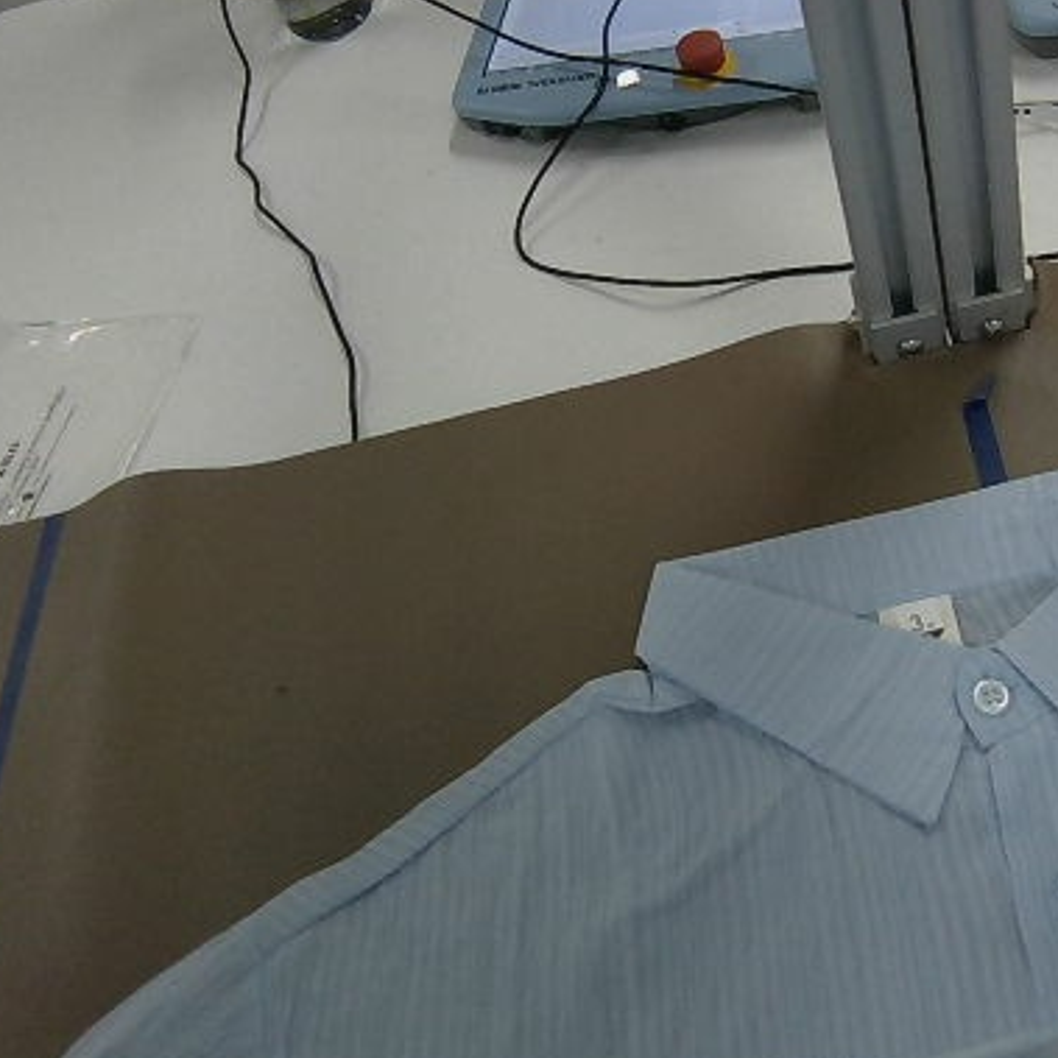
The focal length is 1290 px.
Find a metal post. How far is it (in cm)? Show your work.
Position in the image: (914, 62)
Endpoints: (816, 73), (1005, 37)
Apparent size = √((1005 − 816)² + (73 − 37)²) = 192 px
Real size ≈ 6.0 cm
Distance = focal length × real size / apparent size = 1290 × 6.0 / 192 = 40.3 cm
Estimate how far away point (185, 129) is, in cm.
93.7
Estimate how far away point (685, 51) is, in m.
0.770
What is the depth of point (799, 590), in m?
0.464
